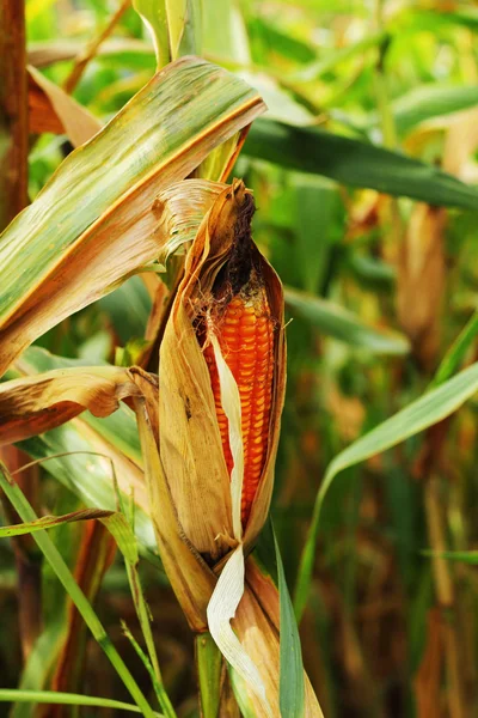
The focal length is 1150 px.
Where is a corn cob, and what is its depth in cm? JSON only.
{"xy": [250, 378], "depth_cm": 68.7}
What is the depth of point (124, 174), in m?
0.71
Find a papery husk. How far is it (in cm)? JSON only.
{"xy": [195, 393], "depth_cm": 67.9}
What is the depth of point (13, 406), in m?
0.73
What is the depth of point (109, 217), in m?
0.71
